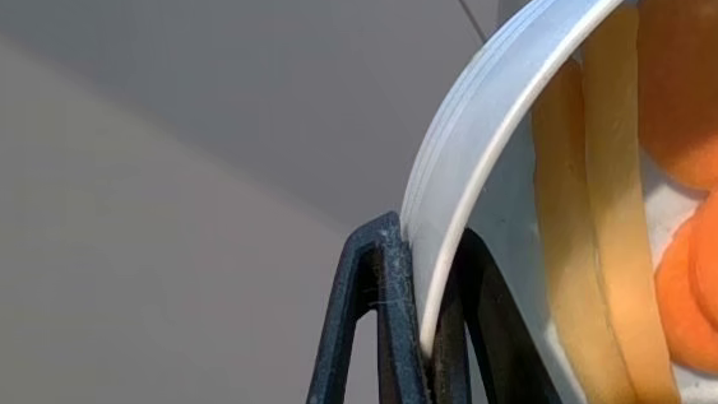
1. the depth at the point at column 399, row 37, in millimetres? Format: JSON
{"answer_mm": 424}
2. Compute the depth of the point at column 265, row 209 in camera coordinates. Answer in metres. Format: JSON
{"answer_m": 0.306}
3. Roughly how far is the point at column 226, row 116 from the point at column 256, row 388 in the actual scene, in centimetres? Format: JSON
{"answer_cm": 9.6}
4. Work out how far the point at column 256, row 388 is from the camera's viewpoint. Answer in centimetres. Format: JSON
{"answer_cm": 29.3}
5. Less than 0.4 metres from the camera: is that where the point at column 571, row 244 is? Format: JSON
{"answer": true}
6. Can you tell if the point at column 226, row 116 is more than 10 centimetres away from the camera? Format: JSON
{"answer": true}
